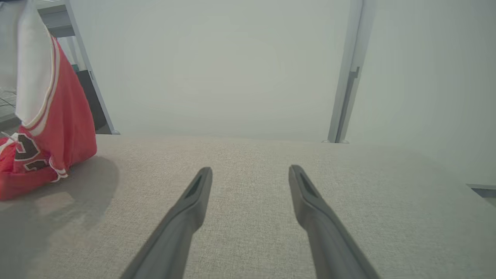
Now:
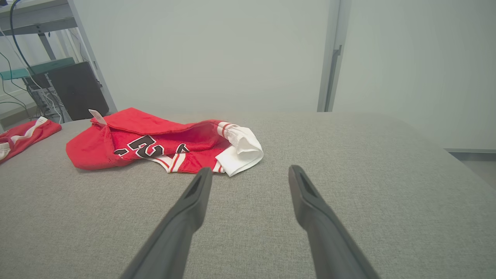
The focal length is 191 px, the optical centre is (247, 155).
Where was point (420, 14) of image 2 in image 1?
[449, 39]
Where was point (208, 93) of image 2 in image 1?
[209, 111]
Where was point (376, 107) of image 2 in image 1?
[394, 136]
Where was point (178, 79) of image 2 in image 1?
[177, 94]
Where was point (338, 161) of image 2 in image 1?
[367, 230]
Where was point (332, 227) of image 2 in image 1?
on the gripper
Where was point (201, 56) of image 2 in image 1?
[204, 71]
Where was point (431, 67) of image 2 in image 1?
[458, 96]
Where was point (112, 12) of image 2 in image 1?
[112, 20]
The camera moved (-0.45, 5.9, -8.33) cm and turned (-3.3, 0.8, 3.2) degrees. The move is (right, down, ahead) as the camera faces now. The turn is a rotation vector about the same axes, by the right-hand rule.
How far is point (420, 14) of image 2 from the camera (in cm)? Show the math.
In image 1: (449, 39)
Lens distortion: too large to triangulate
Depth by eye ~ 60.7 cm
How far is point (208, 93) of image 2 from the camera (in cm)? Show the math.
In image 1: (209, 111)
Lens distortion: small
Without the rotation = (209, 111) rotated by (3.3, -0.8, -3.2) degrees = (203, 101)
Disparity in y = 101 - 93 = 8 px, too small to triangulate
Depth by eye ~ 85.7 cm
